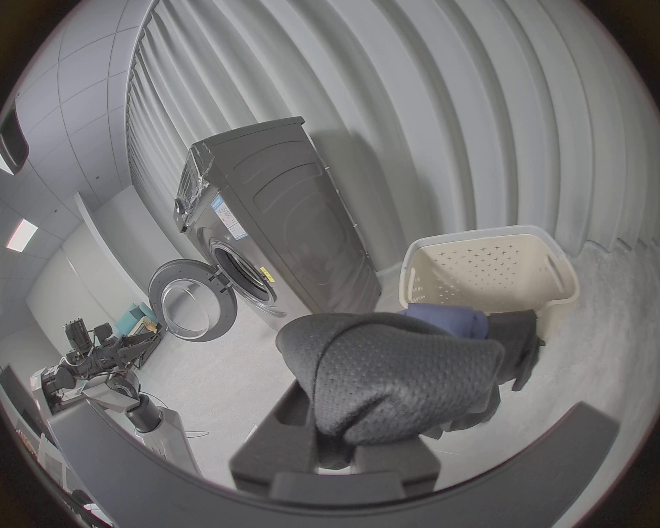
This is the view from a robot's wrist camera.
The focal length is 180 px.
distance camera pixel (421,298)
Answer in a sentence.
That's 0.510 m.
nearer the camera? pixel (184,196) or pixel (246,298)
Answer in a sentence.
The nearer one is pixel (184,196).
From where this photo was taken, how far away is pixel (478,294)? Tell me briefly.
Looks like 0.501 m.
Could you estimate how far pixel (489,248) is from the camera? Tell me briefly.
Depth: 0.397 m.
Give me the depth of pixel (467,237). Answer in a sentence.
It's 0.420 m away.
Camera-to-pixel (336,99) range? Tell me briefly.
0.561 m, roughly.
